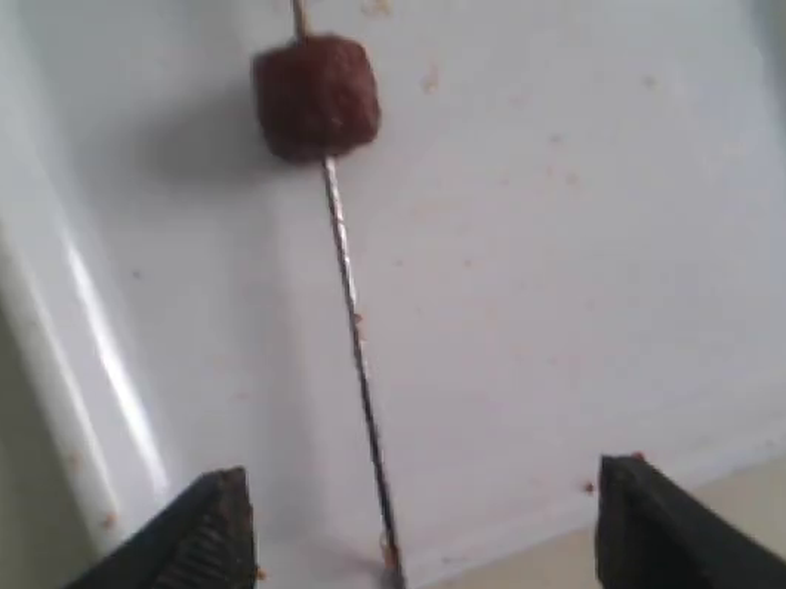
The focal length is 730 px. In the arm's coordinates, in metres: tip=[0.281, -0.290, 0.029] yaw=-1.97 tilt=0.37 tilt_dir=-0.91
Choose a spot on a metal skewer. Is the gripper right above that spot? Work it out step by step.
Metal skewer: at (395, 570)
Where the gripper would land: (385, 461)
Offset right in the picture ≈ 0.001 m
Offset up in the picture ≈ -0.022 m
Picture right, in the arm's axes = (cos(yaw), sin(yaw)) = (cos(-1.97), sin(-1.97)) = (-0.389, -0.921)
Picture up, in the arm's axes = (-sin(yaw), cos(yaw)) = (0.921, -0.389)
Move = offset right × picture right + offset up × picture up = 0.001 × (-0.389, -0.921) + (-0.022) × (0.921, -0.389) = (-0.021, 0.008) m
Goal = tip + move = (0.281, -0.290) + (-0.021, 0.008) = (0.260, -0.282) m
Distance to move = √((-0.021)² + 0.008²) = 0.022 m
Lined up (within 0.02 m)? 0.022 ≥ 0.02, so no
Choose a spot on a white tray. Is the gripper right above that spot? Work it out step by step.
White tray: at (616, 203)
Where the gripper would land: (385, 461)
Offset right in the picture ≈ 0.053 m
Offset up in the picture ≈ 0.058 m
Picture right, in the arm's axes = (cos(yaw), sin(yaw)) = (cos(-1.97), sin(-1.97)) = (-0.389, -0.921)
Picture up, in the arm's axes = (-sin(yaw), cos(yaw)) = (0.921, -0.389)
Move = offset right × picture right + offset up × picture up = 0.053 × (-0.389, -0.921) + 0.058 × (0.921, -0.389) = (0.033, -0.071) m
Goal = tip + move = (0.281, -0.290) + (0.033, -0.071) = (0.314, -0.361) m
Distance to move = √(0.033² + (-0.071)²) = 0.078 m
Lined up (within 0.02 m)? 0.078 ≥ 0.02, so no
